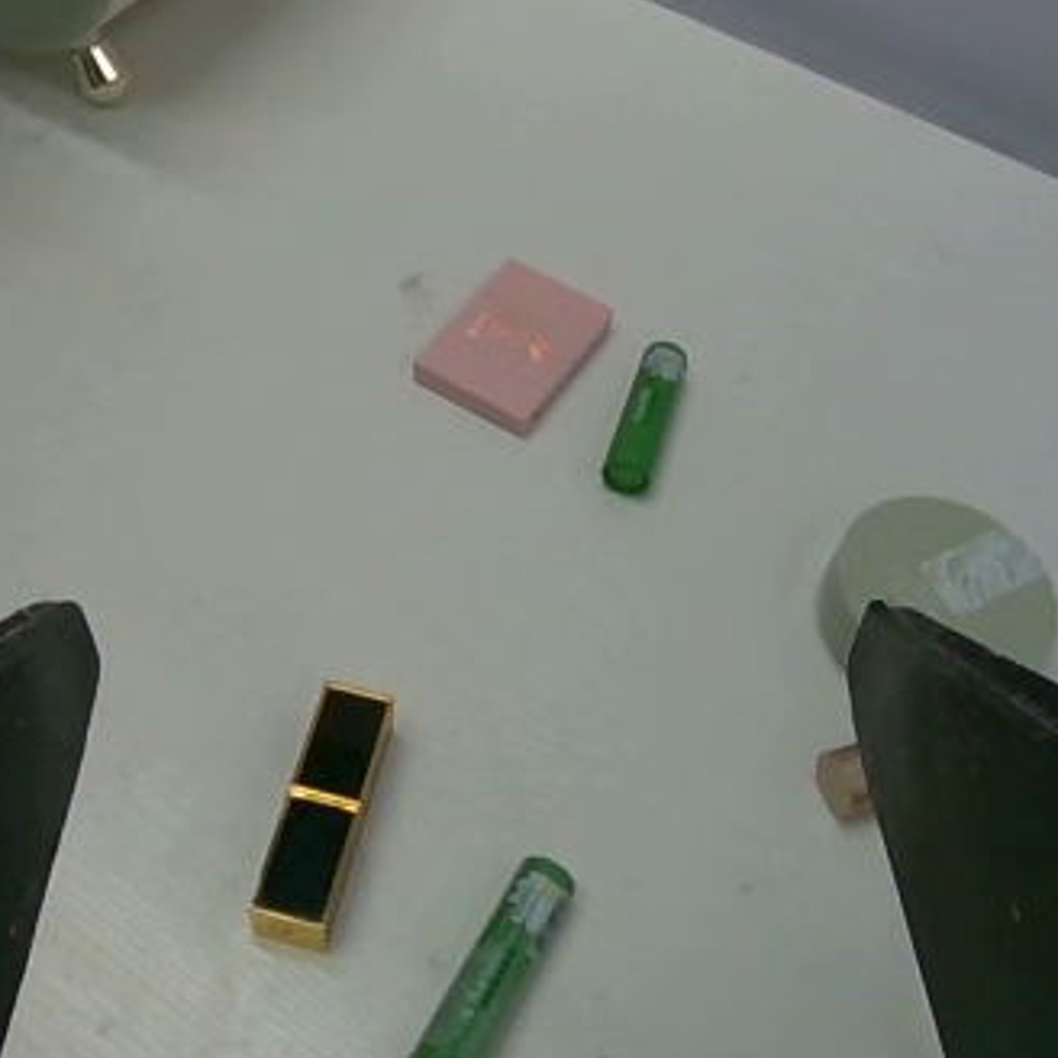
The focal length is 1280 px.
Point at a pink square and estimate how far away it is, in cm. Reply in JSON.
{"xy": [511, 343], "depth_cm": 50.7}
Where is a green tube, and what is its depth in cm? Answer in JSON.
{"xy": [643, 417], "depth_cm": 48.0}
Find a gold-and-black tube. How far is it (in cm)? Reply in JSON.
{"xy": [324, 811], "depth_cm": 37.0}
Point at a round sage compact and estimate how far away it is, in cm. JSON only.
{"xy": [937, 578], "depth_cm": 42.9}
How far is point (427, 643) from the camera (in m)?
0.430
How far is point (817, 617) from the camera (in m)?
0.447
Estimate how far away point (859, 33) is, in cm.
66.3
